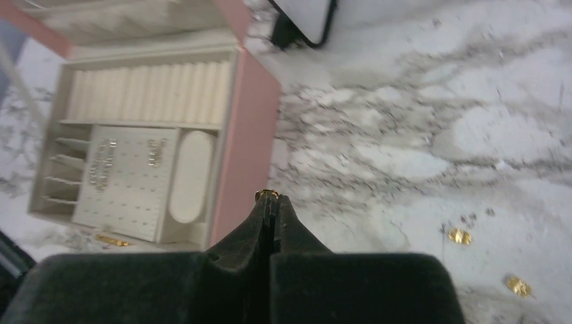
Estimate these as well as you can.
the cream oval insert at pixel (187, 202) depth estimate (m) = 0.22
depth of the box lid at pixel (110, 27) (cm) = 25
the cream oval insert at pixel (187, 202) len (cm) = 7
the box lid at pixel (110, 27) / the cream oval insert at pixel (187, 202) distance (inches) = 7
